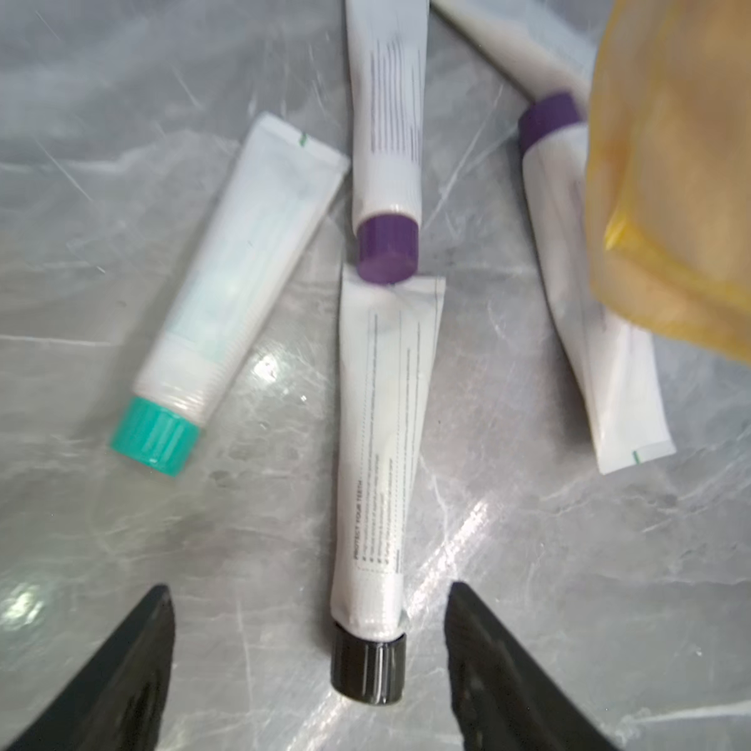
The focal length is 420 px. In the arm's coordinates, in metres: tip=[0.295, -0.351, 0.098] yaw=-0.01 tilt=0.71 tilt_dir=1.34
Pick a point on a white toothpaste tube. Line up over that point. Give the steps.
White toothpaste tube: at (385, 316)
Spot straight below the gripper: (280, 545)
Error right in the image: about 0.046 m
Error up in the image: about 0.092 m
Image right, in the arm's axes = (cos(yaw), sin(yaw)) = (cos(-0.01), sin(-0.01)) = (1.000, -0.010)
Image up, in the arm's axes = (-sin(yaw), cos(yaw)) = (0.010, 1.000)
Move = error right * image right + error up * image up = 0.046 * (1.000, -0.010) + 0.092 * (0.010, 1.000) = (0.047, 0.092) m
Target = tip + move = (0.295, -0.351) + (0.047, 0.092) = (0.342, -0.259) m
Length of the move = sqrt(0.047^2 + 0.092^2) = 0.103 m
Lined up before the move (within 0.02 m)? 0.103 >= 0.02, so no
